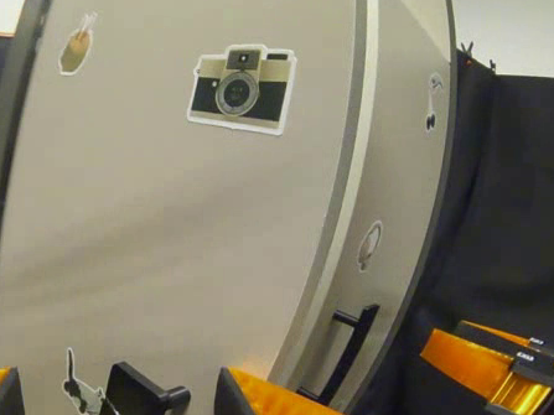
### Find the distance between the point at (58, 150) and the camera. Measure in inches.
7.2

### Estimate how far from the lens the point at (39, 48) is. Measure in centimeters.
20.7

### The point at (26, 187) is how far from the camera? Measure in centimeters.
19.9

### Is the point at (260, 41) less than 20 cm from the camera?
yep

